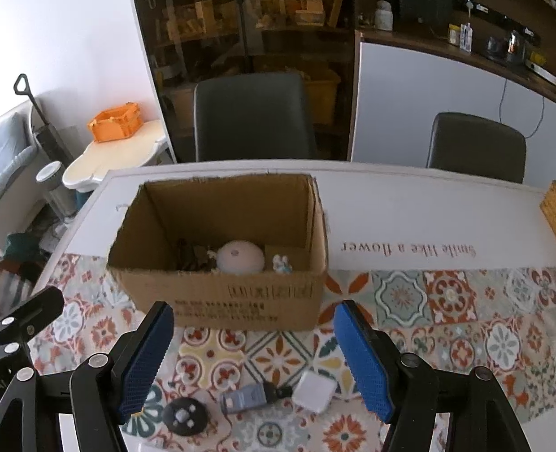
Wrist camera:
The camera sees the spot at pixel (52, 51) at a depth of 41.5 inches.
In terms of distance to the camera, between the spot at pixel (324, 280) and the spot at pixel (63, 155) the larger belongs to the spot at pixel (63, 155).
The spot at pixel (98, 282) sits 16.2 inches from the camera.
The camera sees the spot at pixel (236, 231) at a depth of 16.3 inches.
